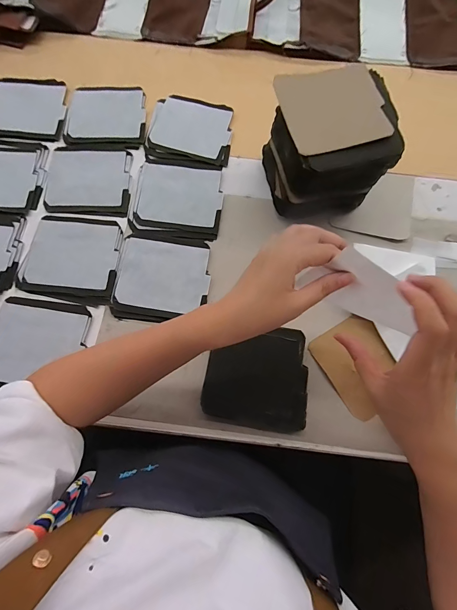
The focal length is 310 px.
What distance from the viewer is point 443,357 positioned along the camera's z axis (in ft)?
0.792

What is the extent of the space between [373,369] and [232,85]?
0.565 meters

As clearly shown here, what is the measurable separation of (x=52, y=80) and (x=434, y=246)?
0.730 meters

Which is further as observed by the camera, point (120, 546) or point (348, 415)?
point (348, 415)

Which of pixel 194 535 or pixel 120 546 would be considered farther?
pixel 194 535

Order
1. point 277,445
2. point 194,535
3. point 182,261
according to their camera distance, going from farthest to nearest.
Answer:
point 182,261 > point 277,445 > point 194,535

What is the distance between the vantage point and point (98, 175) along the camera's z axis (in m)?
0.523

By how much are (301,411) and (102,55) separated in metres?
0.723

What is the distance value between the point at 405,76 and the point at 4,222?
29.61 inches

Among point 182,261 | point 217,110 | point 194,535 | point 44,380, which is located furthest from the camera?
point 217,110

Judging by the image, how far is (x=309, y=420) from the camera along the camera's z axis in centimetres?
42.1

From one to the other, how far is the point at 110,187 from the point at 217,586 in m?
0.525

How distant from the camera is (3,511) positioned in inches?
8.44

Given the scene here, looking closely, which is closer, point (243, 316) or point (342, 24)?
point (243, 316)

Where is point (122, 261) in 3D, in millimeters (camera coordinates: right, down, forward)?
(-162, -67, 479)

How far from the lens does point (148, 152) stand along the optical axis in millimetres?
541

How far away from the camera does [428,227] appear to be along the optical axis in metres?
0.505

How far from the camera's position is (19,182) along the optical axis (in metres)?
0.508

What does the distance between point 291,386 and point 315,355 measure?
0.066 m

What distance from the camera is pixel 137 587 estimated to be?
0.650 feet

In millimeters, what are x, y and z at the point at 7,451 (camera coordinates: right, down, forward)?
(-176, 116, 249)

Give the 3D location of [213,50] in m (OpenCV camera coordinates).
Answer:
(-0.030, -0.498, 0.614)

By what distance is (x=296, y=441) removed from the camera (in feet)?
1.360
